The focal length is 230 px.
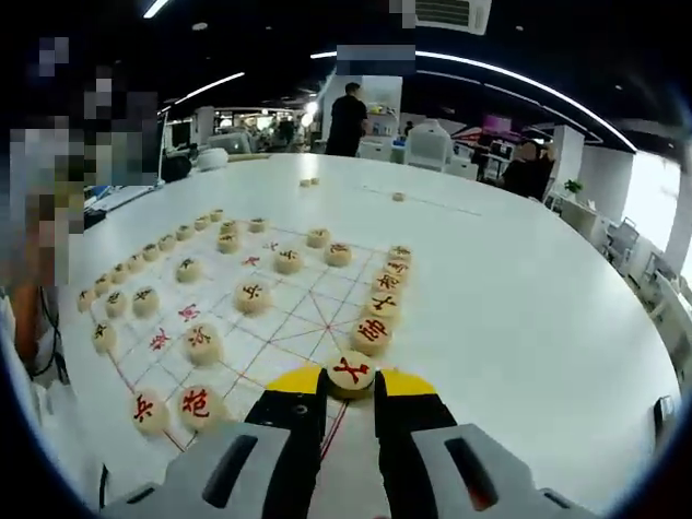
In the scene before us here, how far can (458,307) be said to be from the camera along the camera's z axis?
18.3 centimetres

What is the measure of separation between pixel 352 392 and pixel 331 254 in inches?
5.70

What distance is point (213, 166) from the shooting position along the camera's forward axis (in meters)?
0.775

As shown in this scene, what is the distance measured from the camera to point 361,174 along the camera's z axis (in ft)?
2.215

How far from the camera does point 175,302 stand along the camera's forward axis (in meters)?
0.163

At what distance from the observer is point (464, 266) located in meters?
0.245

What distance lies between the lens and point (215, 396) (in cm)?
9.4

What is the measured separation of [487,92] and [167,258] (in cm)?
614.3

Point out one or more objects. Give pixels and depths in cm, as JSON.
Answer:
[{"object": "chessboard", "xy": [296, 316], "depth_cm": 16.8}, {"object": "large white table", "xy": [509, 316], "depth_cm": 17.2}]

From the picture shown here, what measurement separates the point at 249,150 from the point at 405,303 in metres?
1.655

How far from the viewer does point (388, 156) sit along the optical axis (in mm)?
2995

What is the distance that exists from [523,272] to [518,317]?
106 mm

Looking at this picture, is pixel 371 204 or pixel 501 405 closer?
pixel 501 405

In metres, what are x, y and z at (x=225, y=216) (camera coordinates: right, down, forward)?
(-0.194, -0.069, 0.333)

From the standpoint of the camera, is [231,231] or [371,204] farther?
[371,204]

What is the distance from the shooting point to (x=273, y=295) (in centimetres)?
18.6

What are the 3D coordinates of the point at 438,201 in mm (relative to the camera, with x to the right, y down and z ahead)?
(208, -131, 480)

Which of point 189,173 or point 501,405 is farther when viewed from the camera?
point 189,173
